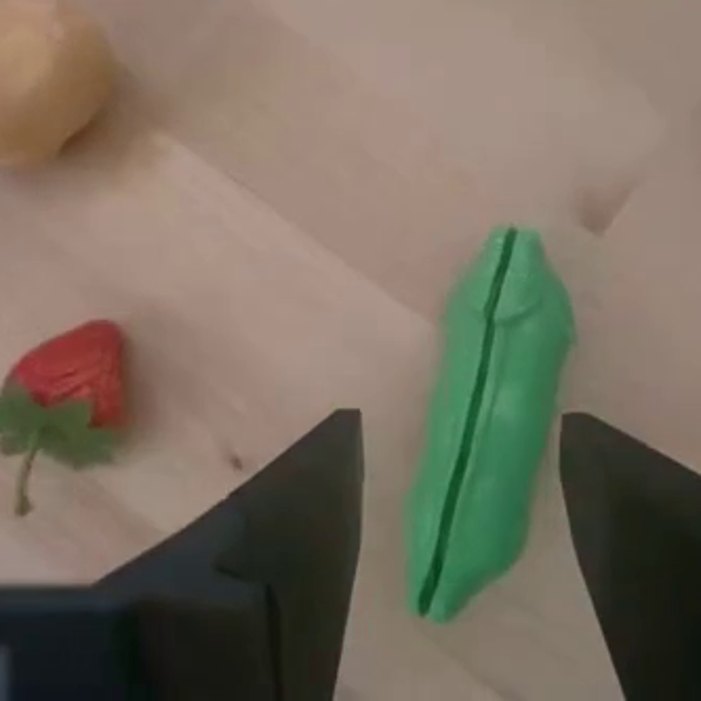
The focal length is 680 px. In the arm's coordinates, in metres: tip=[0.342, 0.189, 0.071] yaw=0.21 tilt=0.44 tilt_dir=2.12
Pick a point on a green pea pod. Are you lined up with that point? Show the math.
Green pea pod: pixel (487, 417)
Going straight down, the gripper lands at: (487, 404)
Offset right in the image: about 0.000 m
Offset up in the image: about -0.003 m
Image right, in the arm's axes = (cos(yaw), sin(yaw)) = (cos(0.21), sin(0.21)) = (0.978, 0.208)
Image up, in the arm's axes = (-sin(yaw), cos(yaw)) = (-0.208, 0.978)
Move = offset right * image right + offset up * image up = 0.000 * (0.978, 0.208) + (-0.003) * (-0.208, 0.978) = (0.001, -0.003) m
New position = tip + move = (0.342, 0.189) + (0.001, -0.003) = (0.343, 0.186) m
Length of the move = sqrt(0.001^2 + (-0.003)^2) = 0.003 m
Lined up (within 0.02 m)? 0.003 < 0.02, so yes
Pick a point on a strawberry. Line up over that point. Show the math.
Strawberry: pixel (74, 382)
Going straight down, the gripper lands at: (487, 404)
Offset right in the image: about -0.113 m
Offset up in the image: about 0.005 m
Image right, in the arm's axes = (cos(yaw), sin(yaw)) = (cos(0.21), sin(0.21)) = (0.978, 0.208)
Image up, in the arm's axes = (-sin(yaw), cos(yaw)) = (-0.208, 0.978)
Move = offset right * image right + offset up * image up = -0.113 * (0.978, 0.208) + 0.005 * (-0.208, 0.978) = (-0.112, -0.019) m
New position = tip + move = (0.342, 0.189) + (-0.112, -0.019) = (0.230, 0.170) m
Length of the move = sqrt((-0.112)^2 + (-0.019)^2) = 0.114 m
Already lined up (within 0.02 m)? 0.114 >= 0.02, so no
